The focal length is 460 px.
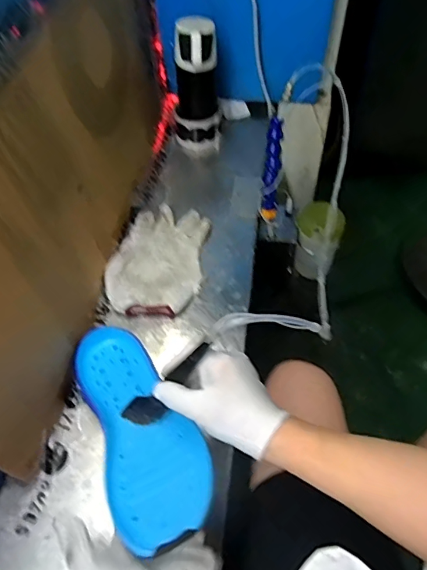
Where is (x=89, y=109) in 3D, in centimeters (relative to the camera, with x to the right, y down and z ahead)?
(-15.5, -22.0, 58.4)

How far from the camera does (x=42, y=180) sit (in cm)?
49.0

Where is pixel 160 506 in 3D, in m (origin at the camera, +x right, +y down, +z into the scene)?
(-0.048, 0.203, 0.435)

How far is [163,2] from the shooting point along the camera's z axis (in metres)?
0.740

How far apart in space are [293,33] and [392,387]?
0.990m

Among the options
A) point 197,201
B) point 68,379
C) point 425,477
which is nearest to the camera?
point 425,477

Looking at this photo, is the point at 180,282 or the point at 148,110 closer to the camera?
the point at 180,282

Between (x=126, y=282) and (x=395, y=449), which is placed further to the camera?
(x=126, y=282)

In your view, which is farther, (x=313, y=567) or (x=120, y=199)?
(x=120, y=199)

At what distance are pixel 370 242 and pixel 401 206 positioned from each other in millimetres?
207

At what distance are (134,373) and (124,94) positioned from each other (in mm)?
408

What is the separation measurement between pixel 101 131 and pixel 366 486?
51.9 cm

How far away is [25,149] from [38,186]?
0.039 meters

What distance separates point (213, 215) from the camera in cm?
77.1

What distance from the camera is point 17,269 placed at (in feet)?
1.489

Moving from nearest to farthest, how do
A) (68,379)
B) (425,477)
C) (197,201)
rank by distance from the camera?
(425,477) < (68,379) < (197,201)

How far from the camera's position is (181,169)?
32.85 inches

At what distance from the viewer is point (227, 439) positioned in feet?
1.442

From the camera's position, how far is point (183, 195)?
2.619ft

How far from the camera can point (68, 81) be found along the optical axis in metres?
0.530

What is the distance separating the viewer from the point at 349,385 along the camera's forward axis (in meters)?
1.305

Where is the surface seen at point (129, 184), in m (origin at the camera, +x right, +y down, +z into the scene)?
(-0.134, -0.162, 0.749)

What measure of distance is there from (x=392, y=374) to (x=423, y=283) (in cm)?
33.8
